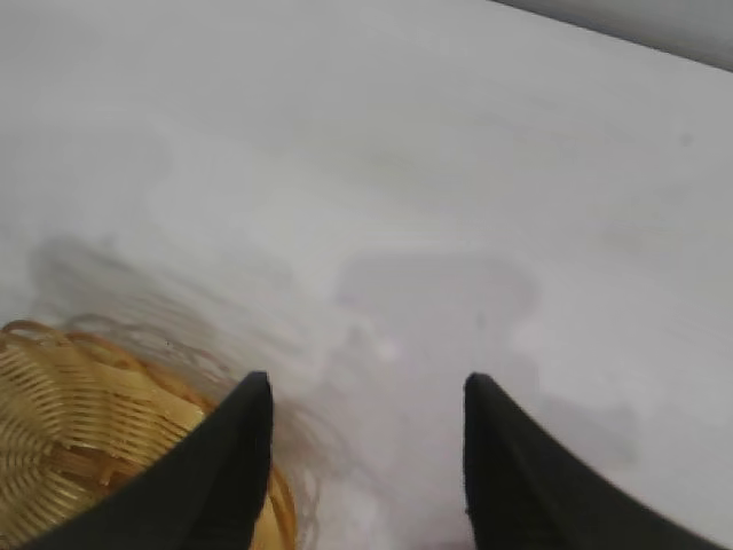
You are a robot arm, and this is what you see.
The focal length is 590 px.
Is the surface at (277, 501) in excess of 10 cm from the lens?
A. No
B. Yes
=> B.
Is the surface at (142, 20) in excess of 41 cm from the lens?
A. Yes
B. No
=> B.
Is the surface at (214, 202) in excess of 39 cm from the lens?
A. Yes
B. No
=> B.
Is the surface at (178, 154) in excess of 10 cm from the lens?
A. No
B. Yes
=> B.
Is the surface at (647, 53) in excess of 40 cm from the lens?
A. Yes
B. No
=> B.
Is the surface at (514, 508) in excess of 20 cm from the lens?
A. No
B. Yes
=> A.
